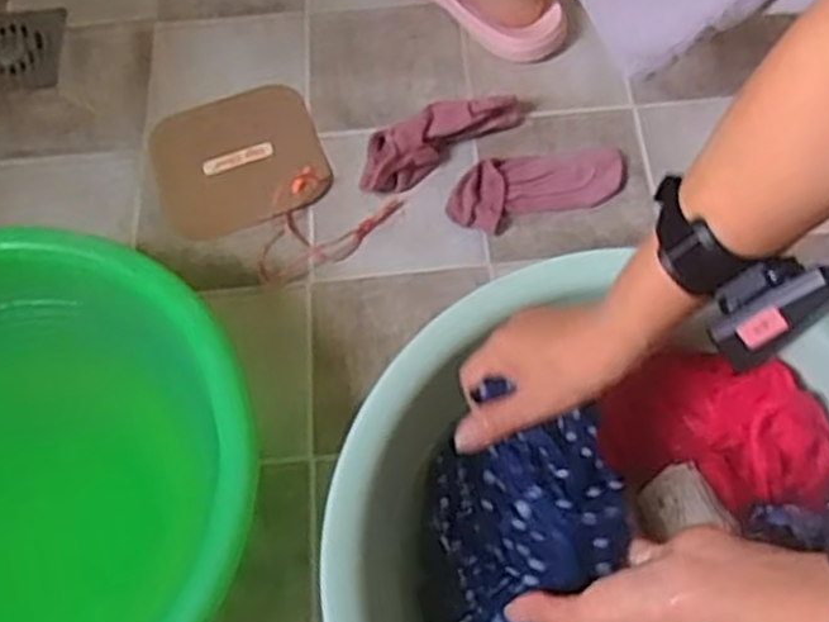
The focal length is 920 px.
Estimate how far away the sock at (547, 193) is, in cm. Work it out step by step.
Edges: (448, 200), (625, 185)
Real size ~ 15.5 cm
Size in pixels = sqrt((625 - 448)**2 + (200 - 185)**2) = 178 px
Distance = focal length * real size / size in pixels = 920 * 15.5 / 178 = 80.1 cm
